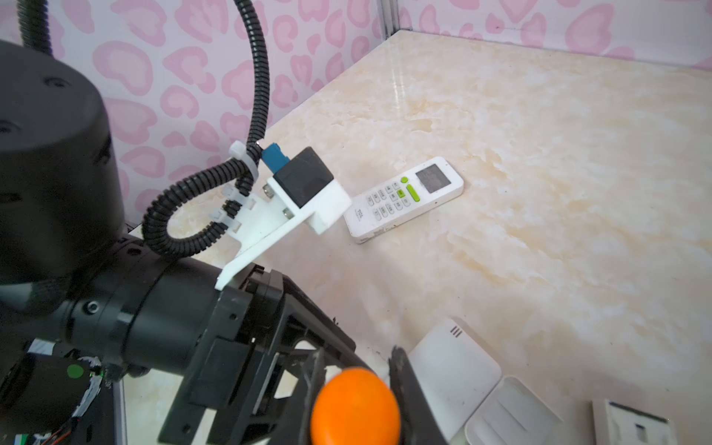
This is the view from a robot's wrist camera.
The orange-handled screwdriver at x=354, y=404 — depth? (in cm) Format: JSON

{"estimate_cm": 6.3}

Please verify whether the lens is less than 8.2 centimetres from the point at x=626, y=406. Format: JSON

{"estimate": false}

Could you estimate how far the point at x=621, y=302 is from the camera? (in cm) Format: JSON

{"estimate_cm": 19.4}

